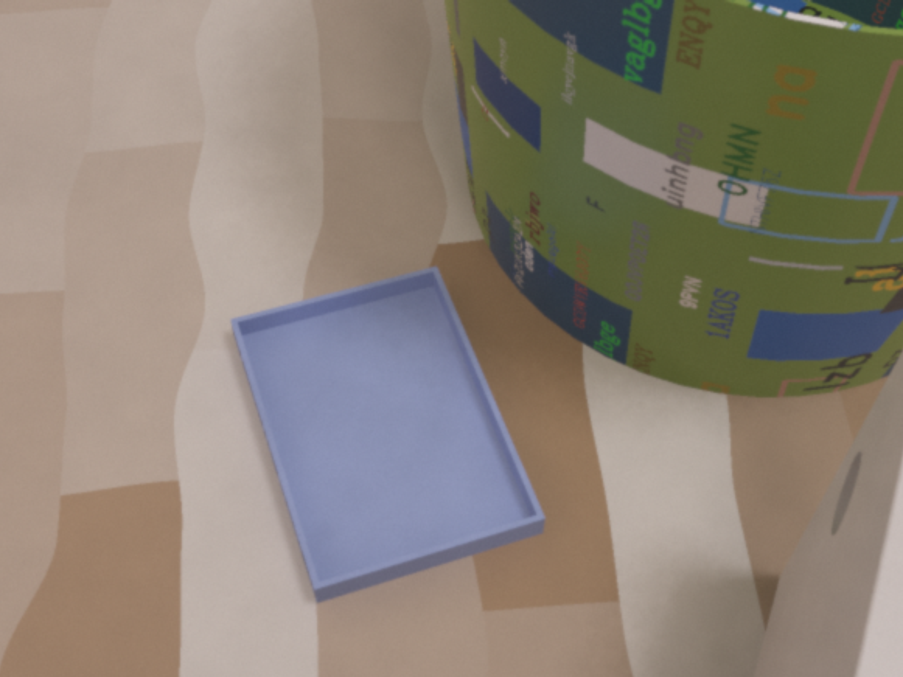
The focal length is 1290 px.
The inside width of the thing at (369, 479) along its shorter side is 74 mm.
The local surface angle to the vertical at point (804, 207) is 6 deg.
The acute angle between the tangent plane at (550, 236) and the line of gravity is 7 deg.
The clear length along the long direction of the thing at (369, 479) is 107 mm.
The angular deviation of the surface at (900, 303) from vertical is 6 deg.
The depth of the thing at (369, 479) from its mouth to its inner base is 9 mm.
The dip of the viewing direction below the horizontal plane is 55 deg.
